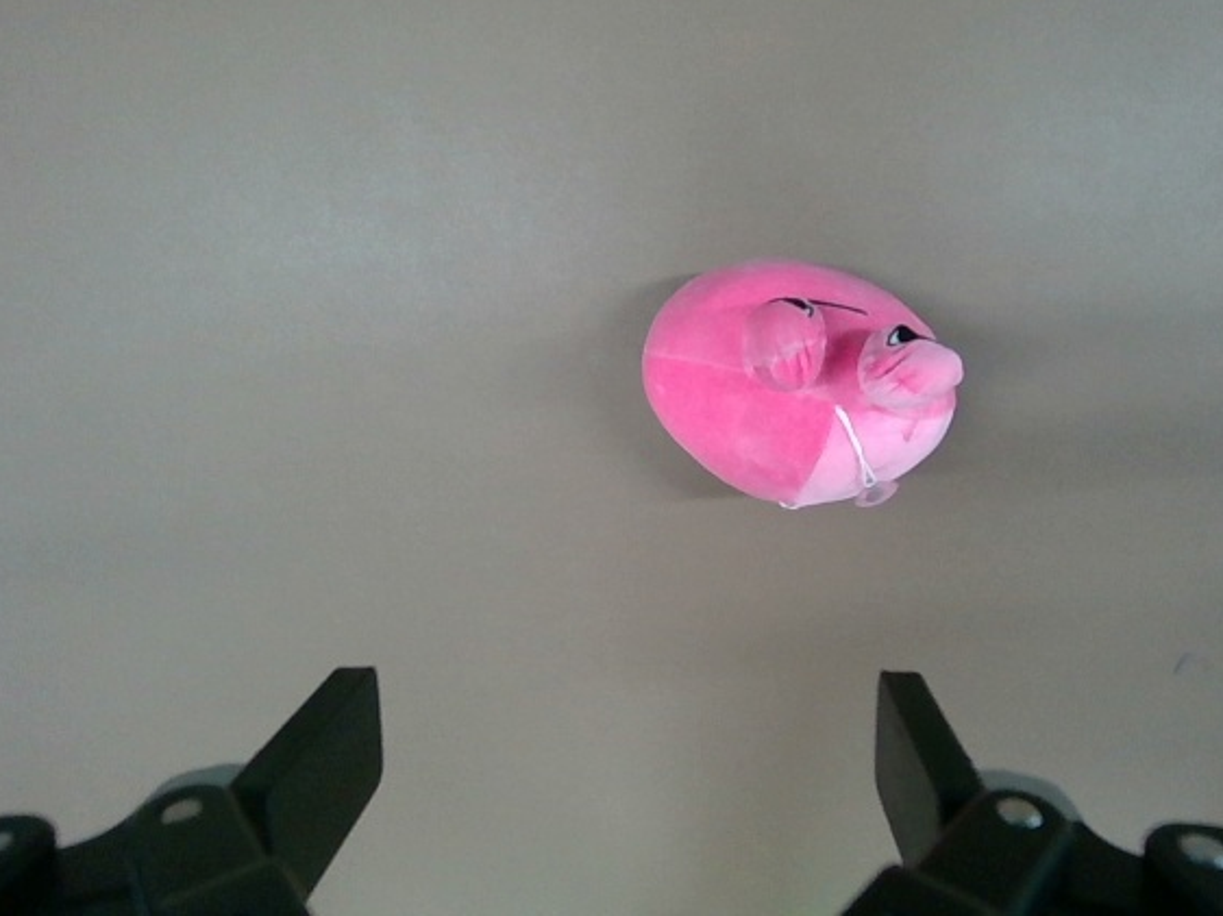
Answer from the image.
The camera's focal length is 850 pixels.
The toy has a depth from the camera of 40.7 cm.
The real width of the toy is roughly 16.5 cm.
